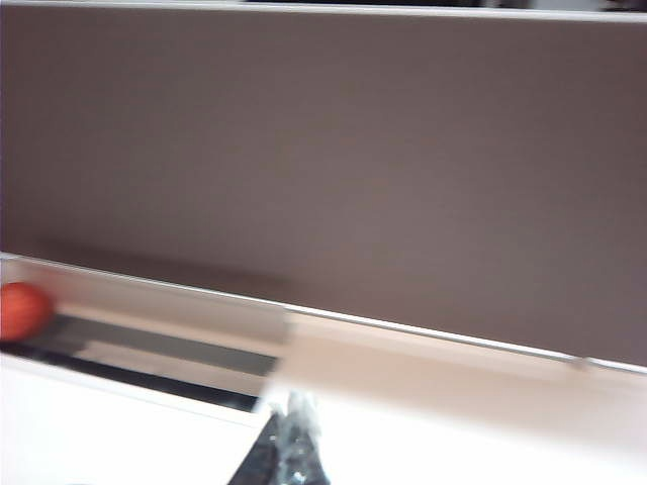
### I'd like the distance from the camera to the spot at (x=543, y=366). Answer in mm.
approximately 510 mm

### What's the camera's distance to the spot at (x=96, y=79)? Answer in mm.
approximately 435 mm

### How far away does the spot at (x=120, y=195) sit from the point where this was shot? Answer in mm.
approximately 521 mm

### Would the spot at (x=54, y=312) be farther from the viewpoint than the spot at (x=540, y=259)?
yes

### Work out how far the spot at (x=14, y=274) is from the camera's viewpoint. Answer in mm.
approximately 665 mm

